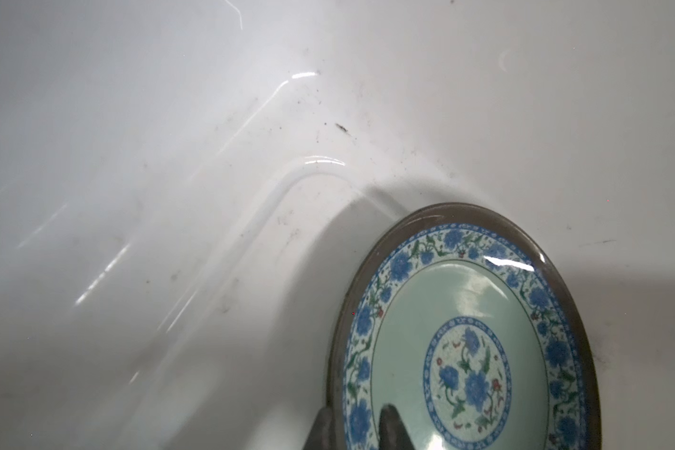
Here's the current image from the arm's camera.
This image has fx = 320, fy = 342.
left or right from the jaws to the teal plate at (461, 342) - right
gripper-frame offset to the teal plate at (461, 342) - right 2.1 inches, down 1.0 inches, forward 2.2 inches
